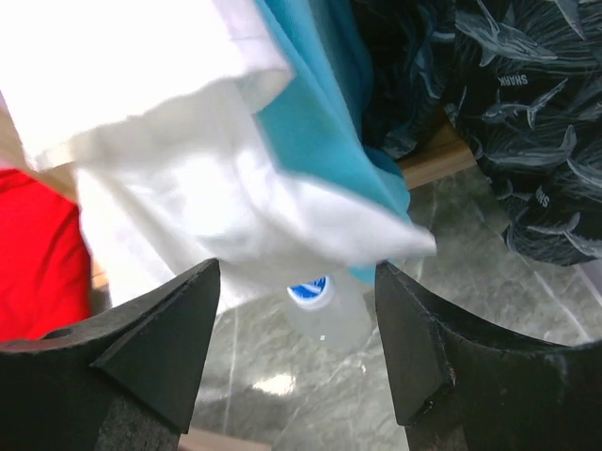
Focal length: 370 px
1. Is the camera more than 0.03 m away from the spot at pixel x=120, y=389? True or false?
True.
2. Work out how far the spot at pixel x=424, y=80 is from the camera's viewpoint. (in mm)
Approximately 357 mm.
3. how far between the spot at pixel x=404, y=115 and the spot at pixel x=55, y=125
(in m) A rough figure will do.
Approximately 0.37 m.
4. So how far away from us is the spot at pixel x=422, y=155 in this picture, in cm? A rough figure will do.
Approximately 46 cm.
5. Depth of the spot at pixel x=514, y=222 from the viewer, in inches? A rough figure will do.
Approximately 12 in.
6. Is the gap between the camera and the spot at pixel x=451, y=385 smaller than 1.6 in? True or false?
False.
